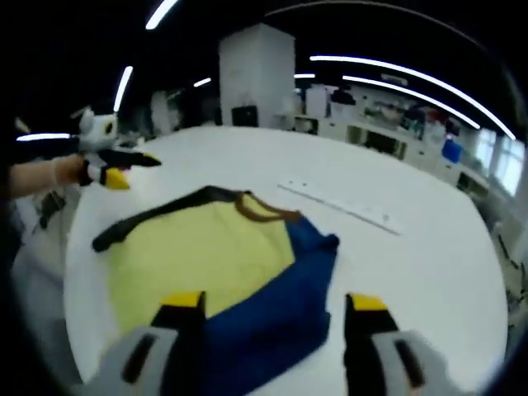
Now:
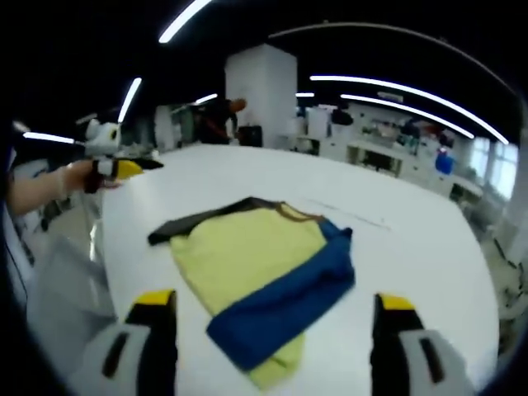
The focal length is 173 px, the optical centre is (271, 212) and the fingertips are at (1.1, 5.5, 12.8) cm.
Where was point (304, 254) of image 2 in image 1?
[261, 272]
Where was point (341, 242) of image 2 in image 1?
[319, 259]
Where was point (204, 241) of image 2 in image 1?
[136, 249]
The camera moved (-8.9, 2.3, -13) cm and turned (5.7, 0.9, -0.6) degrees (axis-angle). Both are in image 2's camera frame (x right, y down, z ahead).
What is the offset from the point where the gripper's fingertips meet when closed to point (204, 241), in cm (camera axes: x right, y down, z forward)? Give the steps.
In image 1: (136, 249)
Lens distortion: too large to triangulate
Depth by eye ~ 32.7 cm
Right of the camera ~ -13.6 cm
Down from the camera ~ 5.7 cm
From the fingertips = (right, down, depth) - fingertips = (-13.6, 5.7, 32.7) - (1.1, 5.5, 12.8) = (-14.7, 0.2, 19.9) cm
Between the fingers? no
